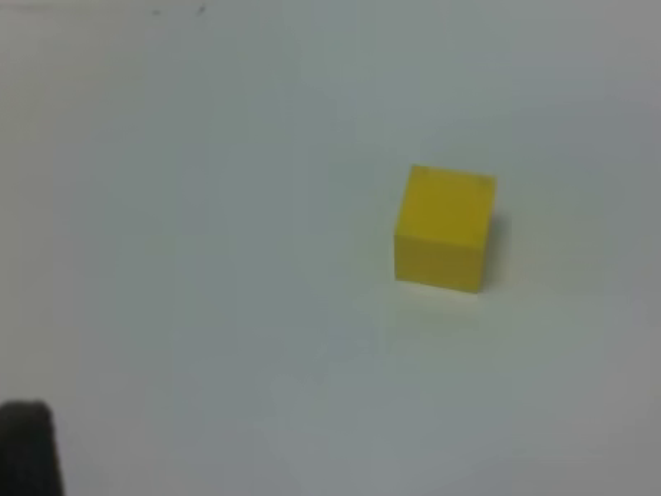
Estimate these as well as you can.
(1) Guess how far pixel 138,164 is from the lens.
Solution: 46.7 cm
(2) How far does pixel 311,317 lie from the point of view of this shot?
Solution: 40.6 cm
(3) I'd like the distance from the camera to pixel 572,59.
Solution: 49.8 cm
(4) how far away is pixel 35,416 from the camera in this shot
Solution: 11.2 cm
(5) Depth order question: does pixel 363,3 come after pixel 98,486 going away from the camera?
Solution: yes
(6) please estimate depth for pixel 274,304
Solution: 41.0 cm
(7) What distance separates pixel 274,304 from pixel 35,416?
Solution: 29.9 cm
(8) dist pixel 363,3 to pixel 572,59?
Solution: 13.2 cm
